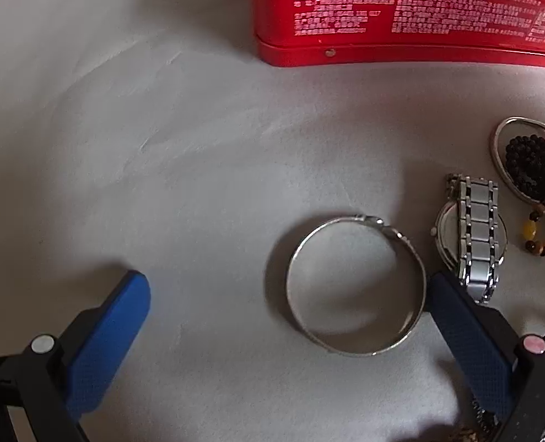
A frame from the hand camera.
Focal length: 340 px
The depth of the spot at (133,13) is 7 inches.
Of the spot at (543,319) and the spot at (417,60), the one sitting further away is the spot at (417,60).
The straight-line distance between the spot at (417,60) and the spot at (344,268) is 4 inches.
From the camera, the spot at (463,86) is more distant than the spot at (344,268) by 1 inch.
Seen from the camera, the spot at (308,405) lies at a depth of 4 inches.
